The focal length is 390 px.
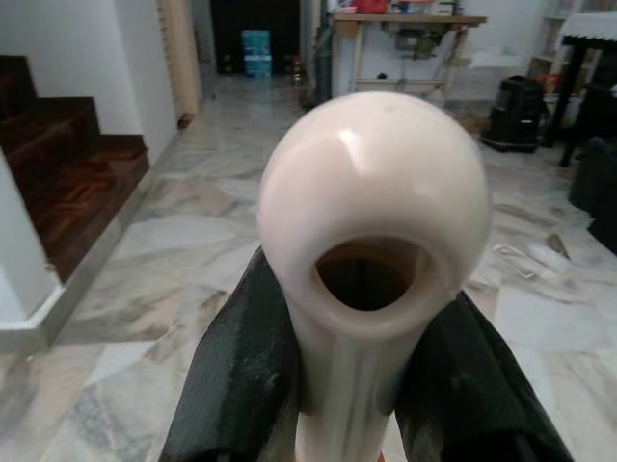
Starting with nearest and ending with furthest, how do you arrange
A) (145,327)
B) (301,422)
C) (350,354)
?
(350,354)
(301,422)
(145,327)

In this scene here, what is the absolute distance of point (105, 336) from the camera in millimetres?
1057

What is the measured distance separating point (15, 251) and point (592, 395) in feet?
4.587

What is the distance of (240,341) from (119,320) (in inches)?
47.18

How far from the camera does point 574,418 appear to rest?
87.5 centimetres

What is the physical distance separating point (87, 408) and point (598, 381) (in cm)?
120.8

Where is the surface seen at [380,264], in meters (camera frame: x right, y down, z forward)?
(0.011, 0.005, 0.062)

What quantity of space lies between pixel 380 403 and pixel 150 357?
3.493 ft

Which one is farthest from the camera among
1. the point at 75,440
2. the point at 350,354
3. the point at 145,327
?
the point at 145,327

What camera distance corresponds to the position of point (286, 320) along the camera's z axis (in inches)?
2.51

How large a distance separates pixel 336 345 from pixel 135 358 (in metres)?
1.089

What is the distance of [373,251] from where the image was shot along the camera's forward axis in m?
0.060

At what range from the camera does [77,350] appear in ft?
3.314

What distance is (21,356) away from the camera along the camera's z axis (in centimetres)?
99.2

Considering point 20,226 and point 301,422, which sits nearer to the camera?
point 301,422

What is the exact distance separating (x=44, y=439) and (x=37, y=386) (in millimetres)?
151

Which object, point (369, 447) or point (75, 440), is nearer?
point (369, 447)

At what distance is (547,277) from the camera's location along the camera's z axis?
4.273 feet

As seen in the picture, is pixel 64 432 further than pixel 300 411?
Yes

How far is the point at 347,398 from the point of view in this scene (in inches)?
2.71

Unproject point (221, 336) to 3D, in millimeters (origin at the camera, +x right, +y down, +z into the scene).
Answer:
(-15, 17, 62)

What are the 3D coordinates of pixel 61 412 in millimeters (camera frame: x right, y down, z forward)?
(-561, 408, 872)

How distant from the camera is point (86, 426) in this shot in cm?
84.7
